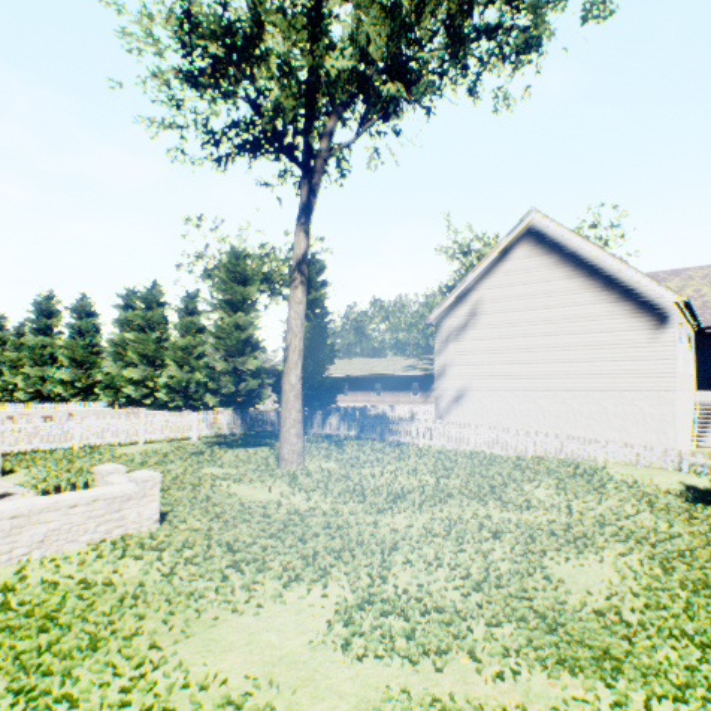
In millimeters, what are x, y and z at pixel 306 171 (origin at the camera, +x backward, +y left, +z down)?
(-15981, 1518, -5962)

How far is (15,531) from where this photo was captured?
740cm

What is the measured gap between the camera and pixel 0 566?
723 centimetres

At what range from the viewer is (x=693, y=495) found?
12210mm

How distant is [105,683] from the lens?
172 inches

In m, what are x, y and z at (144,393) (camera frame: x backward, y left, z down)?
(-42.39, 17.97, 3.38)

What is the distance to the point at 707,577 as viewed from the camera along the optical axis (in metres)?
7.09

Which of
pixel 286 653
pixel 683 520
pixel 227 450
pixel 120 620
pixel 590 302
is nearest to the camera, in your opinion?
pixel 286 653

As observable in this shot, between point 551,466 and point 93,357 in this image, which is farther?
point 93,357

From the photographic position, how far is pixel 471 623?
18.3ft

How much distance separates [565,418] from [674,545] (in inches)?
451

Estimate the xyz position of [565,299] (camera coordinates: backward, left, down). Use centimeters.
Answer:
(-1956, -884, -232)

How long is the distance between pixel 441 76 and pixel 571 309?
35.7 ft

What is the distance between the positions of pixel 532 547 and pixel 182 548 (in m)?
5.90

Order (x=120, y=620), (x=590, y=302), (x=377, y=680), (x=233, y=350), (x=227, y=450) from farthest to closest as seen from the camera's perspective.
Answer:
(x=233, y=350) > (x=227, y=450) > (x=590, y=302) > (x=120, y=620) > (x=377, y=680)

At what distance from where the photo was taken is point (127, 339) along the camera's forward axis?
152 feet

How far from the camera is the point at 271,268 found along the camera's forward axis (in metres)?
60.7

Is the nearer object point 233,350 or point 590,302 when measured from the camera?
point 590,302

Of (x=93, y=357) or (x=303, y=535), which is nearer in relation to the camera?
(x=303, y=535)

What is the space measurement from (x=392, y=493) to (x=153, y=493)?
536 centimetres

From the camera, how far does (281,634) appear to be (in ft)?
17.4

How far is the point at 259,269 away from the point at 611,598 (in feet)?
173

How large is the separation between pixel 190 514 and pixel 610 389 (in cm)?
1595
